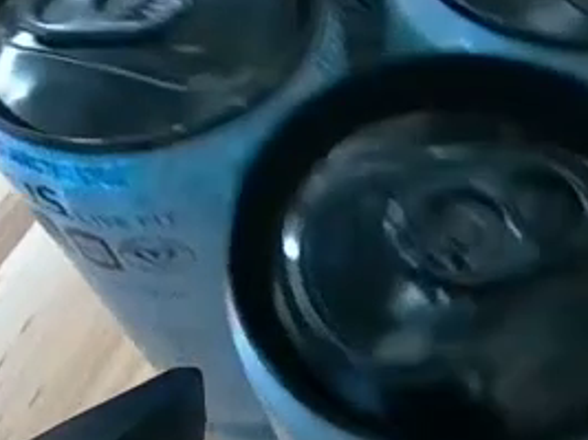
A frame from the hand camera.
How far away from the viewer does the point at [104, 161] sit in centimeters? 9.9 cm
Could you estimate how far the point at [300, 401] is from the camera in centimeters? 8.2 cm
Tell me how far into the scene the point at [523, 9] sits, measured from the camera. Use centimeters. 9.8 cm
